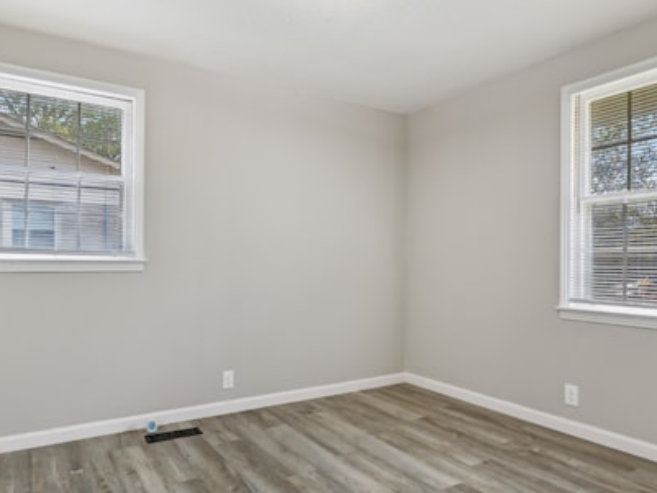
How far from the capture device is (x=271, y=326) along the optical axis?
3.81 m

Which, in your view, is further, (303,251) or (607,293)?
(303,251)

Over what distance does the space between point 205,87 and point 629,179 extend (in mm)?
2977

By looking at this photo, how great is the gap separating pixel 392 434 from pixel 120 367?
1.93 m

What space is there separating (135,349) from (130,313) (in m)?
0.26

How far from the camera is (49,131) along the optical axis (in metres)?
2.98

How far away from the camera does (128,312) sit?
3.15 m

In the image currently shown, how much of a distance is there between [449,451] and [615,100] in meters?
2.51

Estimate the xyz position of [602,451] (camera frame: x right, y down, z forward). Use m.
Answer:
(1.70, 1.29, 2.99)

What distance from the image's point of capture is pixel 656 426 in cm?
288

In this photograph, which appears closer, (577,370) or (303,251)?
(577,370)

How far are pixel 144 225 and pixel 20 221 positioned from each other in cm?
76

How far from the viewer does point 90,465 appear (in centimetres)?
253

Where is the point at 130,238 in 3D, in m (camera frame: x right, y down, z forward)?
(-1.41, -0.05, 3.22)

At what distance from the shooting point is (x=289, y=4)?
107 inches

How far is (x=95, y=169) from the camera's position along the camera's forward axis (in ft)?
10.3

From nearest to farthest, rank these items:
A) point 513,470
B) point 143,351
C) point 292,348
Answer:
point 513,470
point 143,351
point 292,348

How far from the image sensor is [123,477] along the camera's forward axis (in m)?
2.41

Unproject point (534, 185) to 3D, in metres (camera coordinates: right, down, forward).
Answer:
(1.52, -0.44, 3.62)

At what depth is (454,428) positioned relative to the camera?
11.0ft

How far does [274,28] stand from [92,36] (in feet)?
3.94

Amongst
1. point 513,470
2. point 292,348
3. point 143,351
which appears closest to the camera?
point 513,470
